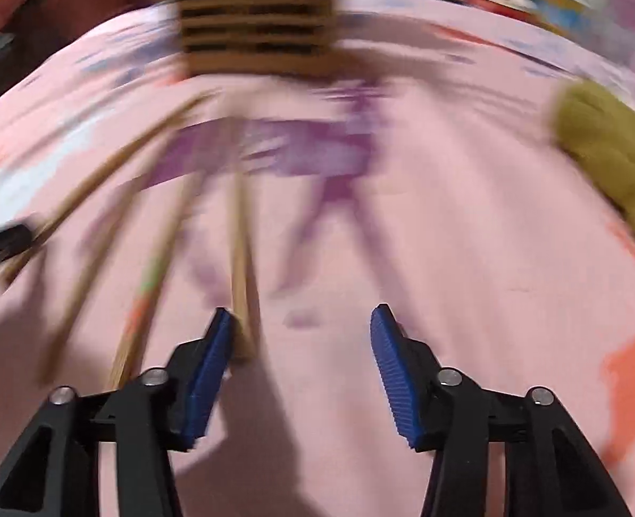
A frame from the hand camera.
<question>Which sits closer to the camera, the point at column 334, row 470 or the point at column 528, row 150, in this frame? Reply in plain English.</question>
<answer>It looks like the point at column 334, row 470 is nearer.</answer>
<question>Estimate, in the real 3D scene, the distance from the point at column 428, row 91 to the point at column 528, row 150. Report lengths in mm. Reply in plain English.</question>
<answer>It's about 90 mm.</answer>
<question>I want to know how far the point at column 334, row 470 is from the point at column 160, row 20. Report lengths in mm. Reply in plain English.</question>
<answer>Straight line: 595 mm.</answer>
